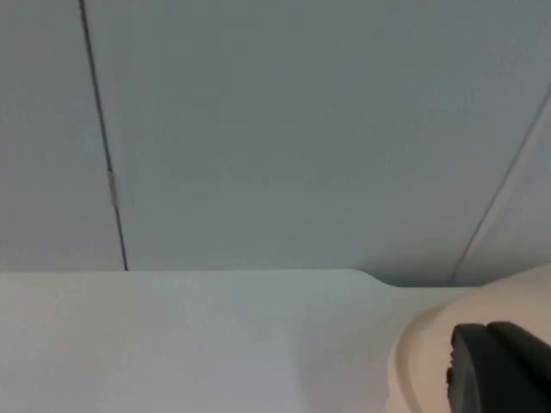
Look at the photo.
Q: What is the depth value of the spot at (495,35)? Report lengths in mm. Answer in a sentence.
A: The camera is separated from the spot at (495,35) by 420 millimetres.
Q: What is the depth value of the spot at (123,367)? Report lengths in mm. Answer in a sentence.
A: The camera is separated from the spot at (123,367) by 503 millimetres.
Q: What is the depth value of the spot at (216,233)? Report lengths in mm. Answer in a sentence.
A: The camera is separated from the spot at (216,233) by 557 millimetres.
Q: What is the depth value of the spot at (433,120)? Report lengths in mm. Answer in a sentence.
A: The camera is separated from the spot at (433,120) by 476 millimetres.
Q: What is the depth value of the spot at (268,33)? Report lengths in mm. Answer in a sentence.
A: The camera is separated from the spot at (268,33) by 396 millimetres.
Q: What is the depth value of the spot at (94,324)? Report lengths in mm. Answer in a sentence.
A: The camera is separated from the spot at (94,324) by 533 millimetres.
